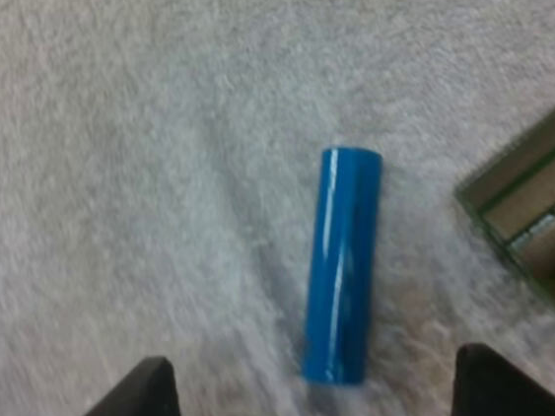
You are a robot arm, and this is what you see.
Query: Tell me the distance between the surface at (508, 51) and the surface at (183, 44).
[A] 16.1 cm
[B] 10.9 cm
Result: B
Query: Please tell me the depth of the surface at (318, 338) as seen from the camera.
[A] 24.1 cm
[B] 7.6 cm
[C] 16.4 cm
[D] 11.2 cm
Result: C
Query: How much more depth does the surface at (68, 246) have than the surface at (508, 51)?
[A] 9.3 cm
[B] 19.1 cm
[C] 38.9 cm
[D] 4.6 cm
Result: D
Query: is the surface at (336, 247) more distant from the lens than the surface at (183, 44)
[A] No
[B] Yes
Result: A
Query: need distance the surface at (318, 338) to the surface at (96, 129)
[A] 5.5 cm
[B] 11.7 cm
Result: B
